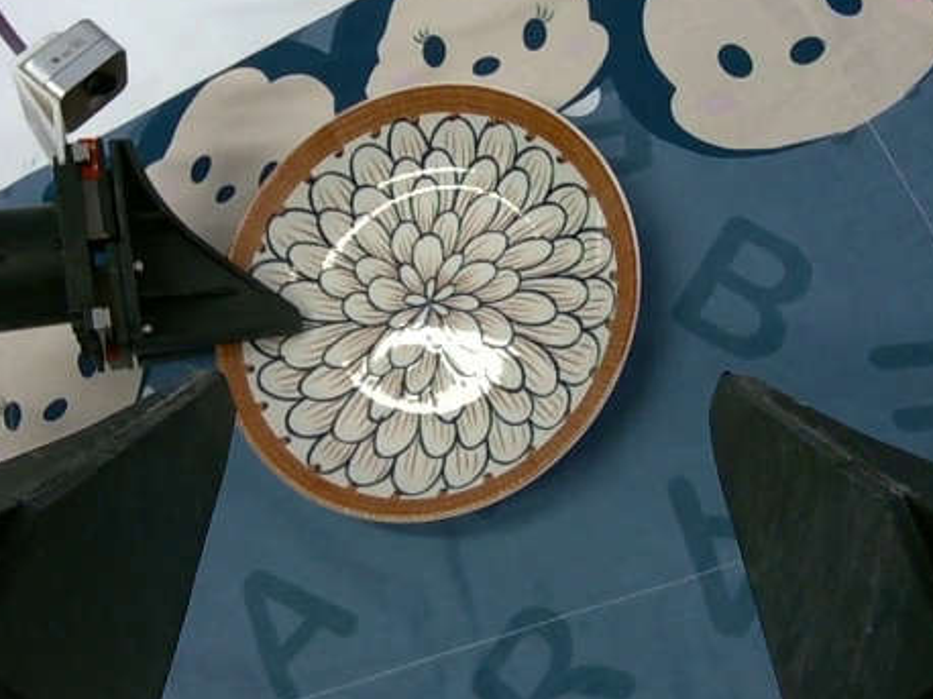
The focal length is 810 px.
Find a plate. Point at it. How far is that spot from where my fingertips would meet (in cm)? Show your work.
Where the fingertips would meet: at (465, 388), depth ≈ 14.9 cm
Plate: at (447, 237), depth ≈ 39.6 cm
Ahead = object depth − fingertip depth = 39.6 − 14.9 = 24.7 cm
Right of the fingertips ≈ -0.9 cm
Down from the fingertips ≈ -4.0 cm
Distance = √(ahead² + right² + down²) = √(24.7² + (-0.9)² + (-4.0)²) = 25.0 cm
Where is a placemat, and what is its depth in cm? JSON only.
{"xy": [864, 239], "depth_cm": 33.4}
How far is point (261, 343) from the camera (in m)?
0.40
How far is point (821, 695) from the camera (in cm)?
10.0
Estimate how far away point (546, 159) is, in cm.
37.5
